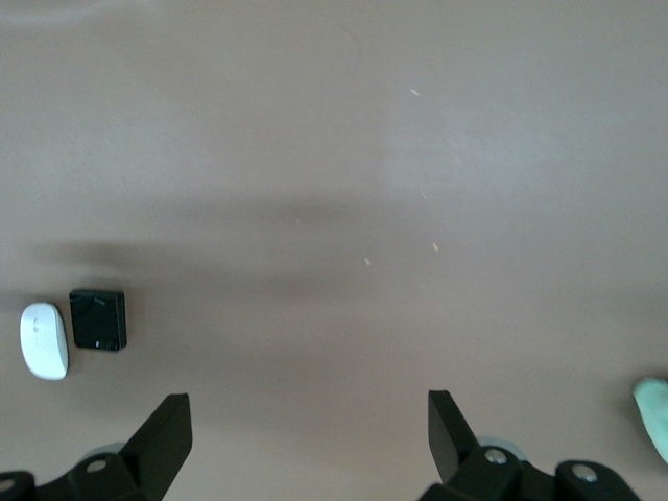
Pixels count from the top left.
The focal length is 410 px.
Question: How long is the white mouse physically?
[A] 11.4 cm
[B] 22.6 cm
Answer: [A] 11.4 cm

